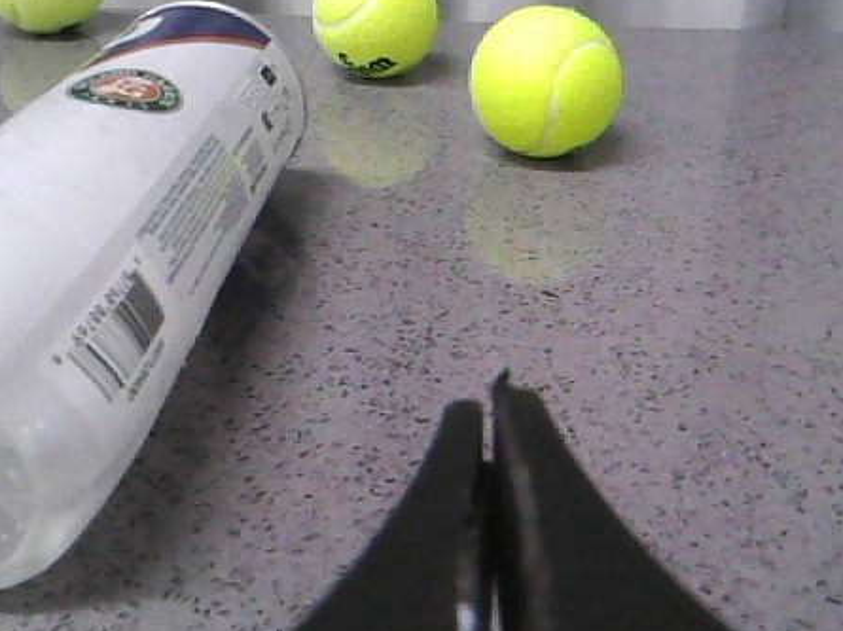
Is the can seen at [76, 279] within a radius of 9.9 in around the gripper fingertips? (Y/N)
Y
